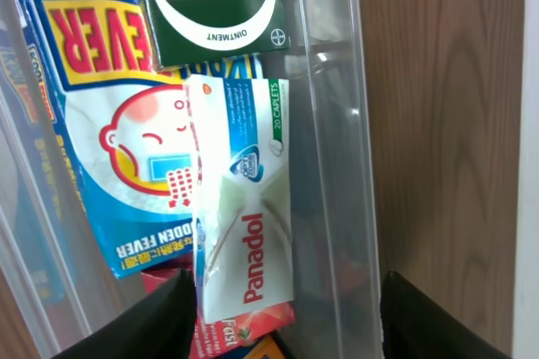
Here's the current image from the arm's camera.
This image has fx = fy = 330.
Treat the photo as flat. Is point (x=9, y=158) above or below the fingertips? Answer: above
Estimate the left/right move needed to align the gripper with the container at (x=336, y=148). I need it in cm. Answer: 3.8 to the right
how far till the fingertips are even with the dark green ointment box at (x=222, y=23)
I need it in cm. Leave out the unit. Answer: 8.7
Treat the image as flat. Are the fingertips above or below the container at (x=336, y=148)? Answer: below
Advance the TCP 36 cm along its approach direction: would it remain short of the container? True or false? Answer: false
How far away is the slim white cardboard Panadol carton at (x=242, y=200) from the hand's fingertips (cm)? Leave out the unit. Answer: 7.3
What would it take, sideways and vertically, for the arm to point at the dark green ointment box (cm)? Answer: 3.0 to the left, 7.3 up
